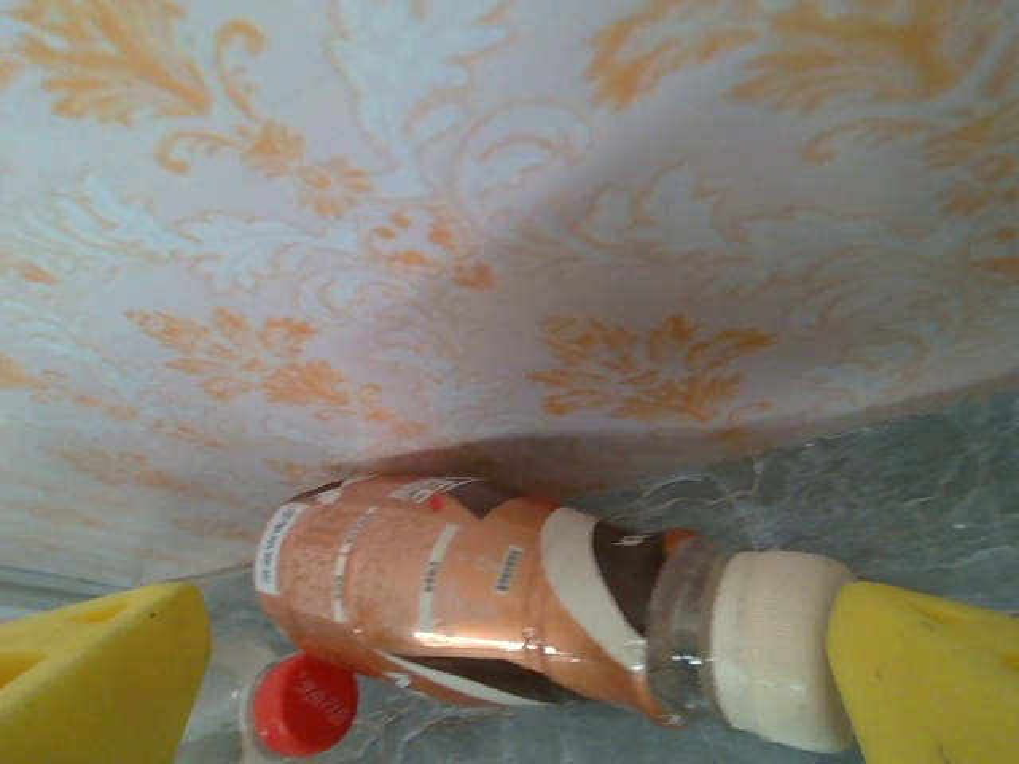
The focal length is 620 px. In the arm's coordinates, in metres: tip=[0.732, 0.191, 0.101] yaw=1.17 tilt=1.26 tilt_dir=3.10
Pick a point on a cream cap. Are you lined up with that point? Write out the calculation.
Cream cap: pixel (776, 693)
Spot straight below the gripper: (652, 646)
Offset right in the image ≈ 0.018 m
Offset up in the image ≈ -0.010 m
Image right, in the arm's axes = (cos(yaw), sin(yaw)) = (cos(1.17), sin(1.17)) = (0.390, 0.921)
Image up, in the arm's axes = (-sin(yaw), cos(yaw)) = (-0.921, 0.390)
Move = offset right · image right + offset up · image up = 0.018 · (0.390, 0.921) + (-0.010) · (-0.921, 0.390) = (0.016, 0.013) m
Goal = tip + move = (0.732, 0.191) + (0.016, 0.013) = (0.748, 0.204) m
Length of the move = √(0.016² + 0.013²) = 0.021 m
Lined up (within 0.02 m)? 0.021 ≥ 0.02, so no
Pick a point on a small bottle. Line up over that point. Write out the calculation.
Small bottle: pixel (462, 589)
Spot straight below the gripper: (652, 646)
Offset right in the image ≈ -0.040 m
Offset up in the image ≈ 0.017 m
Image right, in the arm's axes = (cos(yaw), sin(yaw)) = (cos(1.17), sin(1.17)) = (0.390, 0.921)
Image up, in the arm's axes = (-sin(yaw), cos(yaw)) = (-0.921, 0.390)
Move = offset right · image right + offset up · image up = -0.040 · (0.390, 0.921) + 0.017 · (-0.921, 0.390) = (-0.031, -0.030) m
Goal = tip + move = (0.732, 0.191) + (-0.031, -0.030) = (0.701, 0.161) m
Length of the move = √((-0.031)² + (-0.030)²) = 0.043 m
Already lined up (within 0.02 m)? 0.043 ≥ 0.02, so no
